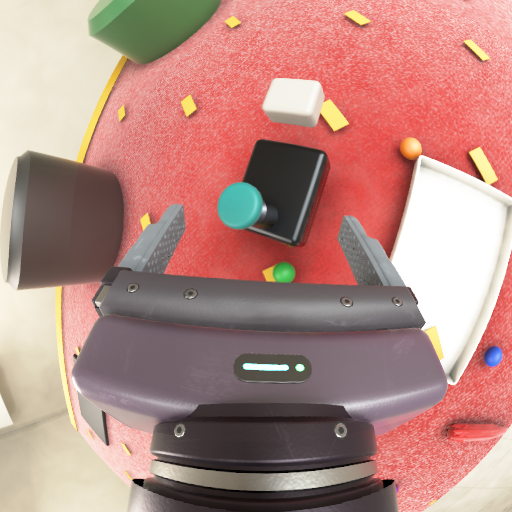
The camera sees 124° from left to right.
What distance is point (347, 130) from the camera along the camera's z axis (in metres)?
0.245

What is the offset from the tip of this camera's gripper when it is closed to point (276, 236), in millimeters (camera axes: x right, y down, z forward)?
(14, 6, 59)

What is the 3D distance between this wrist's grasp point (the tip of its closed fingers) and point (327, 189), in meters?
0.134

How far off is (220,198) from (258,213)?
0.108ft

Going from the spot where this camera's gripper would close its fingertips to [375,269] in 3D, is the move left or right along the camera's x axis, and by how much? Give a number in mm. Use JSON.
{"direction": "right", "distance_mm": 55}

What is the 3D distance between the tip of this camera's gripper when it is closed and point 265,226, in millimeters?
50

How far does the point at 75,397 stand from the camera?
0.595 meters

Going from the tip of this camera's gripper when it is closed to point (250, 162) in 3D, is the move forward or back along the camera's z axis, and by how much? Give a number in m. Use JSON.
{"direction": "forward", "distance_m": 0.069}

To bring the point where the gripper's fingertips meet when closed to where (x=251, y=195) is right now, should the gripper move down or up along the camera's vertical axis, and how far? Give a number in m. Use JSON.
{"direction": "up", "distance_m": 0.019}

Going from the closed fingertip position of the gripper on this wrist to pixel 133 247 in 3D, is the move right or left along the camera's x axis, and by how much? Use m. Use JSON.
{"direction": "left", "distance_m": 0.068}

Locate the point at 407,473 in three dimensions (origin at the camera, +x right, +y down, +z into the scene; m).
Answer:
(0.232, 0.333, 0.197)

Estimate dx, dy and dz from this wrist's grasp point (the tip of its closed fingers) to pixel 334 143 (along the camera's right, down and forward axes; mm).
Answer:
(89, -111, 90)

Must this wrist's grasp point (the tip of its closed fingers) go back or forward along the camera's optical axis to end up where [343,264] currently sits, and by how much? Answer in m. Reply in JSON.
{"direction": "forward", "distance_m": 0.090}

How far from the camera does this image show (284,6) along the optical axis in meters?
0.266

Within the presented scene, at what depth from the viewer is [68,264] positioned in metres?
0.314

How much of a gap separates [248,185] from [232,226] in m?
0.032

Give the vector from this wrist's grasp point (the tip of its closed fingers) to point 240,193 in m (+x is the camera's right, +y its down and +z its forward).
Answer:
(-0.017, -0.021, 0.007)

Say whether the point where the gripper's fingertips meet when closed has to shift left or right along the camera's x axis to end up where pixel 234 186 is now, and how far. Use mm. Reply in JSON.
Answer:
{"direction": "left", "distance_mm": 21}

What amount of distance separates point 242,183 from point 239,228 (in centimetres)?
3.4

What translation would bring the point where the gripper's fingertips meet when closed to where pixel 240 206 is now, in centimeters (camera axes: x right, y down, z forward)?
(-1.6, -1.1, 0.7)
